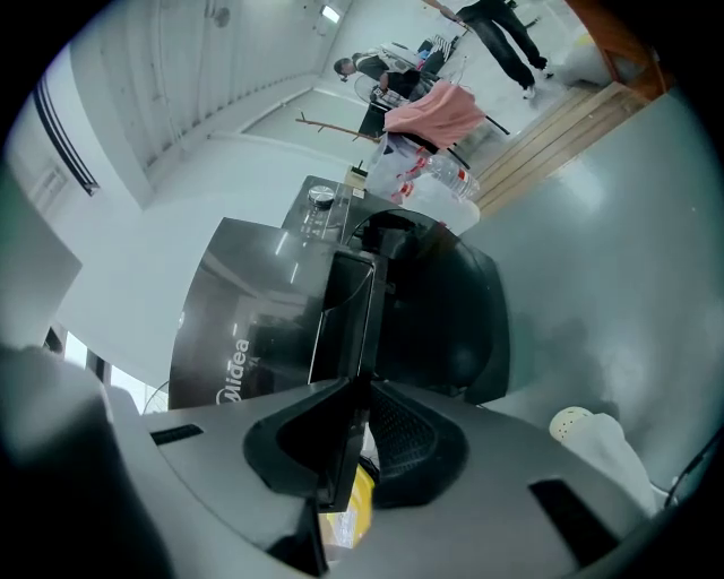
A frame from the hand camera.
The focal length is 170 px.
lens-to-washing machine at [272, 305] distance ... 10.9 centimetres
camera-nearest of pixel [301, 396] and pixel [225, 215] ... pixel [301, 396]
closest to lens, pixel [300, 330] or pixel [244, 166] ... pixel [300, 330]
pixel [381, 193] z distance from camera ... 135.8 centimetres
